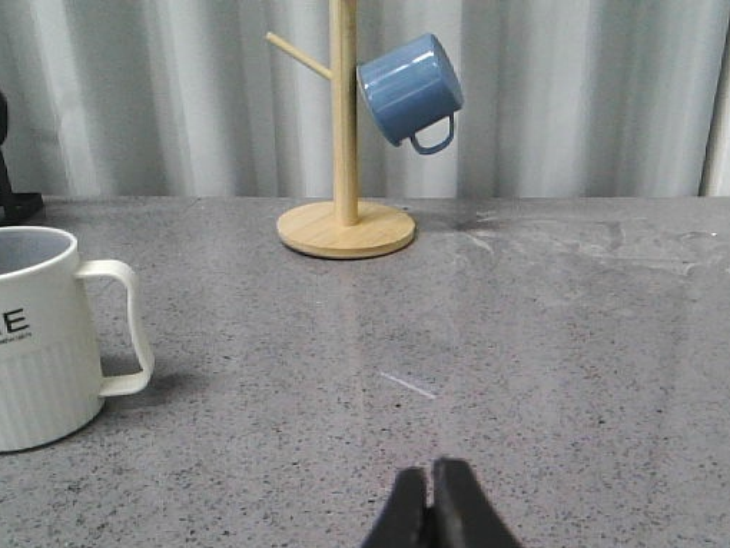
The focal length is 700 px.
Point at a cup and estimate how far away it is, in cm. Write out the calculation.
Pixel: (40, 385)
Edges: (62, 231), (62, 437)
Apparent size = 437 − 231 = 206 px
Physical size ≈ 10.6 cm
Depth = focal length × physical size ÷ apparent size = 700 × 10.6 ÷ 206 = 36.0 cm
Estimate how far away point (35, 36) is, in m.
0.700
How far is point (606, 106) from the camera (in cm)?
75.3
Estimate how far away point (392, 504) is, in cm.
9.9
